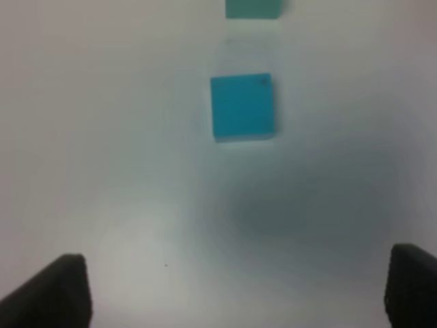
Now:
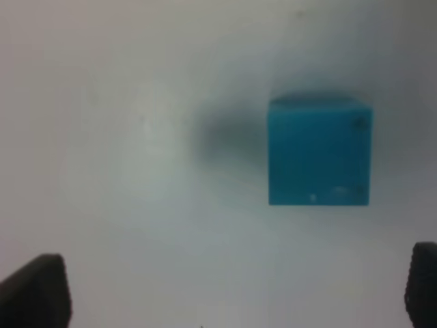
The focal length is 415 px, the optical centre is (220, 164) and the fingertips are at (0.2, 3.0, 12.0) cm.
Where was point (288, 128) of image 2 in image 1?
[223, 86]
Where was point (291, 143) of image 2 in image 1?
[225, 95]
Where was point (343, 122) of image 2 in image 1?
[254, 82]
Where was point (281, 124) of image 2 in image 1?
[218, 84]
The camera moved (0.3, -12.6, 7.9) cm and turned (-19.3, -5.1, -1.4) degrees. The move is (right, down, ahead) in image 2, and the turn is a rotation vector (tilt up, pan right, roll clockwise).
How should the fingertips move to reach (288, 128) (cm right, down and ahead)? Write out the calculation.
In image 1: (223, 86)
Lens distortion: small
Without the rotation = (223, 86) rotated by (19.3, 5.1, 1.4) degrees = (267, -75)
Disparity in y = -75 − 128 = -203 px
Pixels from centre = -75 − 164 = -239 px
Depth = (focal length × move down − pixels from centre × move ahead) / disparity = (415 × (-12.6) − (-239) × 7.9) / (-203) = (-5229 − (-1888.1)) / (-203) = -3340.9 / (-203) = 16.5 cm
Right of the camera = (x − centre x) × depth / focal length = (288 − 220) × 16.5 / 415 = 2.7 cm
Down from the camera = (y − centre y) × depth / focal length = (128 − 164) × 16.5 / 415 = -1.4 cm
From the fingertips = (right, down, depth) − fingertips = (2.7, -1.4, 16.5) − (0.2, 3.0, 12.0) = (2.5, -4.4, 4.5) cm
Between the fingers? no
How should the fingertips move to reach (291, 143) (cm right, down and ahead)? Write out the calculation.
In image 1: (225, 95)
Lens distortion: small
Without the rotation = (225, 95) rotated by (19.3, 5.1, 1.4) degrees = (269, -64)
Disparity in y = -64 − 143 = -207 px
Pixels from centre = -64 − 164 = -228 px
Depth = (focal length × move down − pixels from centre × move ahead) / disparity = (415 × (-12.6) − (-228) × 7.9) / (-207) = (-5229 − (-1801.2)) / (-207) = -3427.8 / (-207) = 16.6 cm
Right of the camera = (x − centre x) × depth / focal length = (291 − 220) × 16.6 / 415 = 2.8 cm
Down from the camera = (y − centre y) × depth / focal length = (143 − 164) × 16.6 / 415 = -0.8 cm
From the fingertips = (right, down, depth) − fingertips = (2.8, -0.8, 16.6) − (0.2, 3.0, 12.0) = (2.6, -3.8, 4.6) cm
Between the fingers? no
